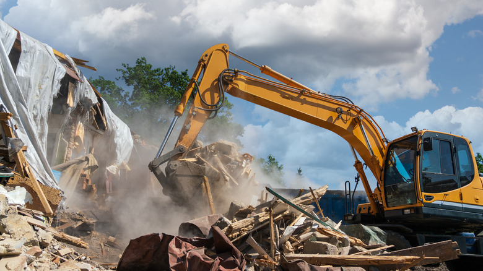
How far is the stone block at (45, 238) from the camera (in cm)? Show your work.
Opposite edges: (44, 230), (44, 247)
Physical size ≈ 24.5 cm
Size in the image = 247 − 230 = 17 px
Focal length ≈ 350 px
Distance = focal length × physical size ÷ size in the image = 350 × 24.5 ÷ 17 = 504.4 cm
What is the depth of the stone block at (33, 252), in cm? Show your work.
Opposite edges: (29, 248), (42, 253)
Physical size ≈ 16.9 cm
Size in the image = √((42 − 29)² + (253 − 248)²) = 14 px
Distance = focal length × physical size ÷ size in the image = 350 × 16.9 ÷ 14 = 422.5 cm
